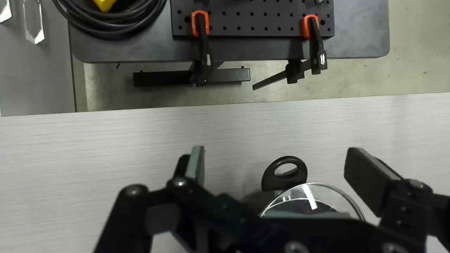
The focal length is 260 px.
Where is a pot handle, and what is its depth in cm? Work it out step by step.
Position in the image: (285, 182)
Endpoints: (282, 156), (285, 190)
Size in pixels = sqrt((285 - 282)**2 + (190 - 156)**2) = 34 px
Real size ~ 6.3 cm
Distance from the camera = focal length * real size / size in pixels = 260 * 6.3 / 34 = 48.2 cm
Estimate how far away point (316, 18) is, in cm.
52.5
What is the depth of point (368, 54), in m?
0.590
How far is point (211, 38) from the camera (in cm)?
50.6
